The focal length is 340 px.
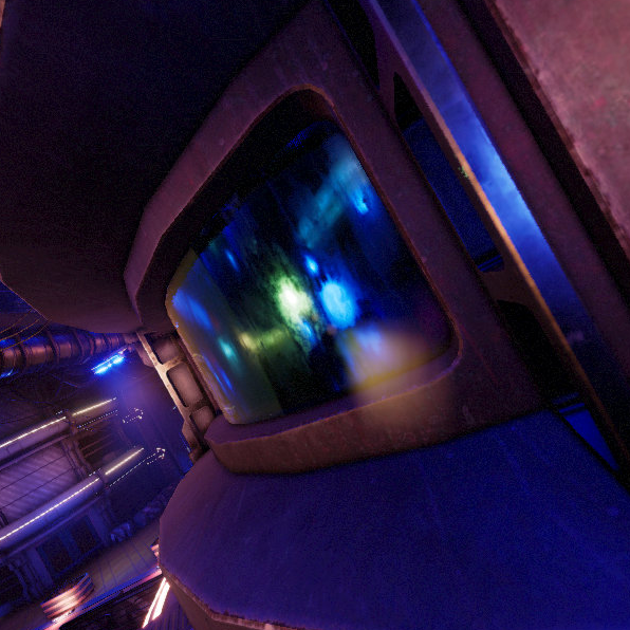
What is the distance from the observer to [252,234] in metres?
1.53

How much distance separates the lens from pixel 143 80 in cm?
106

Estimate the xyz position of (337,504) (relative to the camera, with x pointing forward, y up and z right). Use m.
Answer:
(1.17, -0.67, 0.08)

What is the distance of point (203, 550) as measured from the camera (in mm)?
1535

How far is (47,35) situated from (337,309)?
1.15 meters

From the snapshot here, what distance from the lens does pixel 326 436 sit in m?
1.35

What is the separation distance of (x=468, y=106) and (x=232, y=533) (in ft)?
5.63

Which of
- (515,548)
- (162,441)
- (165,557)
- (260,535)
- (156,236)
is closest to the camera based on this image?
(515,548)

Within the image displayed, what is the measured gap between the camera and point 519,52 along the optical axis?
2.50ft

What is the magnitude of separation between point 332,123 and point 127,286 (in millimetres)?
1676

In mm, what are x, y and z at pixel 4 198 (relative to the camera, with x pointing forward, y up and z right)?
(1292, 431, -1149)

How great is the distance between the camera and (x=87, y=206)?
1458mm

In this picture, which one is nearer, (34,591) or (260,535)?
(260,535)

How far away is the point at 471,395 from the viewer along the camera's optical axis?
1.03 metres

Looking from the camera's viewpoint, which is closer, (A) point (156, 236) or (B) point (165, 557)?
(A) point (156, 236)

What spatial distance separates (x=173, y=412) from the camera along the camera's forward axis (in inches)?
1337

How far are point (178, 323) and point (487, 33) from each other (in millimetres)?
2282

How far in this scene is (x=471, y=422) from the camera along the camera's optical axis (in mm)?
1048

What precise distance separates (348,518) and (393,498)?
174 millimetres

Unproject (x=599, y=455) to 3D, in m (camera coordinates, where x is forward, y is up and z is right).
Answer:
(0.73, -0.31, 0.64)

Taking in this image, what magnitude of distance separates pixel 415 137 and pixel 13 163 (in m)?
1.31

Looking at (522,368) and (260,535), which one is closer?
(522,368)

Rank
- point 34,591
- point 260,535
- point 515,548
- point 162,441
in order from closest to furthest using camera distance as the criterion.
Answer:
1. point 515,548
2. point 260,535
3. point 34,591
4. point 162,441
